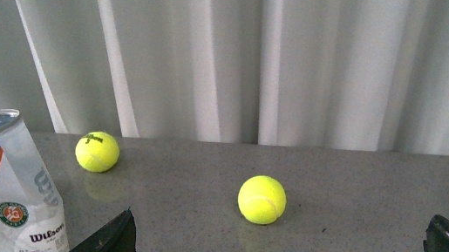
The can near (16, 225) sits 29.0 centimeters from the gripper's fingertips.
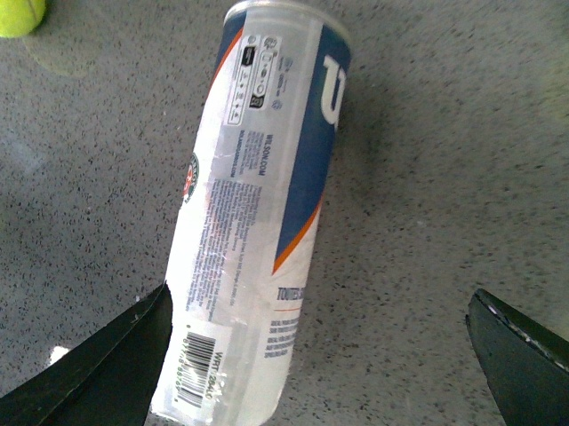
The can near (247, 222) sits 6.3 centimeters from the gripper's fingertips.
